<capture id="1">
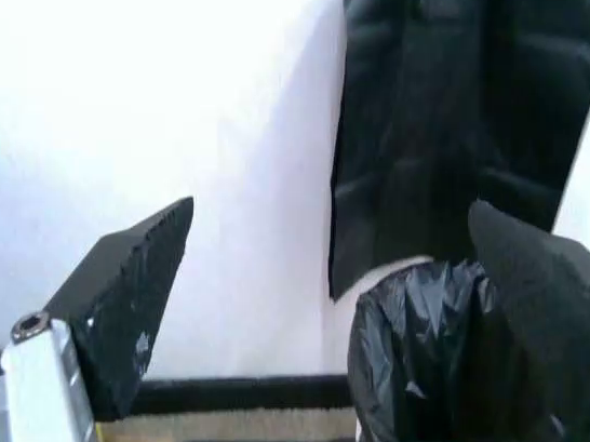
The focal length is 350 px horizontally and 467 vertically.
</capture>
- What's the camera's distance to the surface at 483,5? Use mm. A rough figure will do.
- Close to 366 mm.
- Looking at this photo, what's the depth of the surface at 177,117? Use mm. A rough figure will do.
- That's 408 mm.
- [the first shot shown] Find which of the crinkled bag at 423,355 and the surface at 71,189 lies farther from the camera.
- The surface at 71,189 is farther.
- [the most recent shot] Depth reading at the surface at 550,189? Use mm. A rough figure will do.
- About 390 mm from the camera.
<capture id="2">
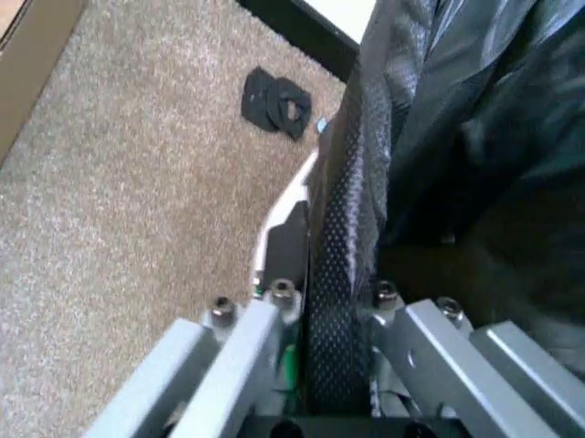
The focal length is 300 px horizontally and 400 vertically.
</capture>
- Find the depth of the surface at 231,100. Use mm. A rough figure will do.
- 362 mm from the camera.
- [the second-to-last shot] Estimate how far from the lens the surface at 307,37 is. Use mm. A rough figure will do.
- 387 mm from the camera.
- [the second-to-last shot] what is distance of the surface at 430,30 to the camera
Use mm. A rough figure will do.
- Estimated at 371 mm.
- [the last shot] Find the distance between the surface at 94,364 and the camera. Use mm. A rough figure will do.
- Around 266 mm.
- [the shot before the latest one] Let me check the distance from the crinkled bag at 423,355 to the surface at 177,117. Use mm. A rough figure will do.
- Roughly 338 mm in a straight line.
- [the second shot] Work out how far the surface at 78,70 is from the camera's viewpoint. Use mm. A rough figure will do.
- I'd say 302 mm.
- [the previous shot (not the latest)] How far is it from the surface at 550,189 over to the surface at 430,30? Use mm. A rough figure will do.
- The distance is about 194 mm.
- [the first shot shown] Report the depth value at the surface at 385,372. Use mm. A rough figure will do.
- Roughly 345 mm from the viewpoint.
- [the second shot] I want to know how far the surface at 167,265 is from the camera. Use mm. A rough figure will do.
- 304 mm from the camera.
